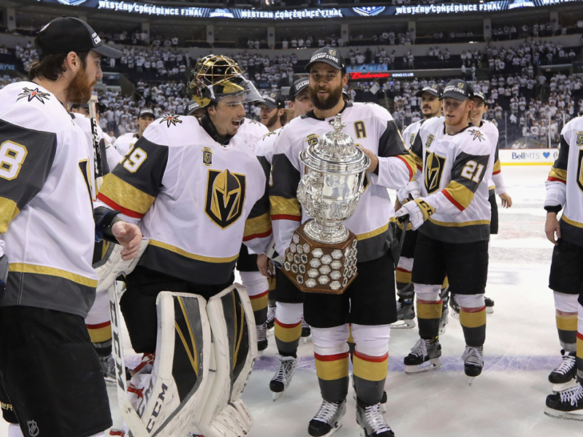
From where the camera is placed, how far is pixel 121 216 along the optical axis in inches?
93.3

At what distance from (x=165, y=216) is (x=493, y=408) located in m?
1.97

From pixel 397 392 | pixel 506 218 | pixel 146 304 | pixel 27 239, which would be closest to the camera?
pixel 27 239

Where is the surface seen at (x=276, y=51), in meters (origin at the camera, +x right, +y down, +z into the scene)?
(-0.74, -8.31, 28.38)

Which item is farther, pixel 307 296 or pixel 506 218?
pixel 506 218

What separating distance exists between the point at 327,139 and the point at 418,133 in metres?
2.13

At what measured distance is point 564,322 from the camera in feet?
10.9

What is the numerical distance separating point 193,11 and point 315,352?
27.4 metres

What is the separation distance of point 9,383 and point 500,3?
96.0 feet

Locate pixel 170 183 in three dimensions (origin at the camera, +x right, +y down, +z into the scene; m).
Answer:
(-0.51, -0.15, 2.44)

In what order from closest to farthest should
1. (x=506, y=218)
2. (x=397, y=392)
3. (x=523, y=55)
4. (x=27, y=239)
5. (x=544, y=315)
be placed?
(x=27, y=239)
(x=397, y=392)
(x=544, y=315)
(x=506, y=218)
(x=523, y=55)

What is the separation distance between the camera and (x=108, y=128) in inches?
721

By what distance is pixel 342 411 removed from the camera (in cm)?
281

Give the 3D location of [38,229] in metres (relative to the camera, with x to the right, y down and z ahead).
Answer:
(-0.70, 0.03, 1.61)

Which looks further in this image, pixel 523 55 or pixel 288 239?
pixel 523 55

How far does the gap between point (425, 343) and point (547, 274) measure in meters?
2.46

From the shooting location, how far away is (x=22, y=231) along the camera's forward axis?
1578mm

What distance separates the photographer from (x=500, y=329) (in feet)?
13.5

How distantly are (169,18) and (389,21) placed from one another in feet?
35.4

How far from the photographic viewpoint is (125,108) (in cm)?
2116

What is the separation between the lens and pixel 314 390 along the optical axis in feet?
10.7

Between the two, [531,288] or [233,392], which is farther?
[531,288]

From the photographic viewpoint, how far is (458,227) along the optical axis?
3.35 meters
